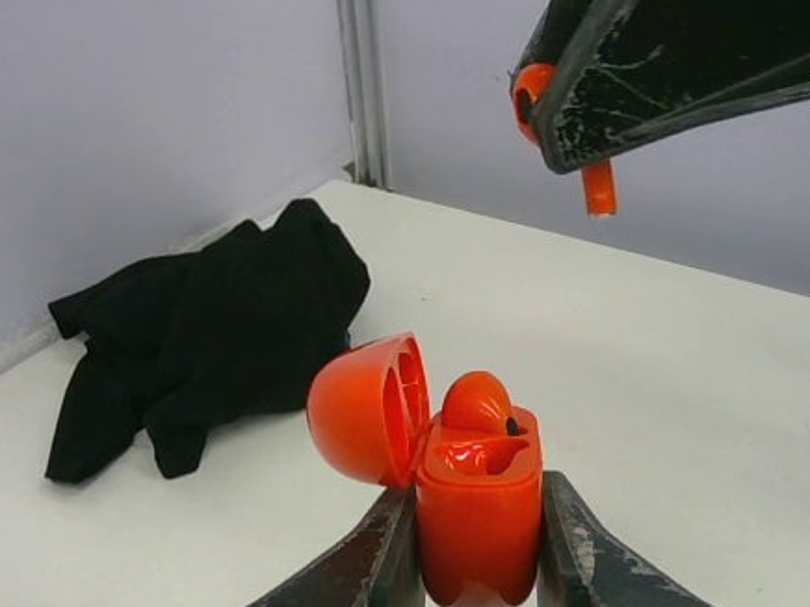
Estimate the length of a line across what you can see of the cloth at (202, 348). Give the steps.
Physical size ≈ 25.1 cm
Endpoints: (57, 418), (367, 269)
Apparent size = sqrt((367 - 57)^2 + (418 - 269)^2) = 344 px
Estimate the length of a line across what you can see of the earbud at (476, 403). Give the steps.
Physical size ≈ 1.2 cm
Endpoints: (444, 403), (509, 403)
Apparent size = 509 - 444 = 65 px
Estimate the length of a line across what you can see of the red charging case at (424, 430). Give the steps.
Physical size ≈ 4.6 cm
Endpoints: (361, 348), (534, 574)
Apparent size = sqrt((534 - 361)^2 + (574 - 348)^2) = 285 px
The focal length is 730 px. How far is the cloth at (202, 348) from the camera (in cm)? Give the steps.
Distance from the camera = focal length * physical size / apparent size = 730 * 25.1 / 344 = 53.3 cm
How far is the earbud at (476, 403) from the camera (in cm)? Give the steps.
Distance from the camera = focal length * physical size / apparent size = 730 * 1.2 / 65 = 13.5 cm
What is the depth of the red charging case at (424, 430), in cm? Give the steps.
Distance from the camera = focal length * physical size / apparent size = 730 * 4.6 / 285 = 11.8 cm
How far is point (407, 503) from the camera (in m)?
0.12
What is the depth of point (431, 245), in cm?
76.0
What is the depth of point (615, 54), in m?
0.13
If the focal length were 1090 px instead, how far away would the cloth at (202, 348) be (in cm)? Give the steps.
Distance from the camera = focal length * physical size / apparent size = 1090 * 25.1 / 344 = 79.5 cm
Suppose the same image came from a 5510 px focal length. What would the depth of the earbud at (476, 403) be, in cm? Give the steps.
Distance from the camera = focal length * physical size / apparent size = 5510 * 1.2 / 65 = 101.7 cm
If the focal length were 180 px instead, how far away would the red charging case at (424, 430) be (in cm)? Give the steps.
Distance from the camera = focal length * physical size / apparent size = 180 * 4.6 / 285 = 2.9 cm
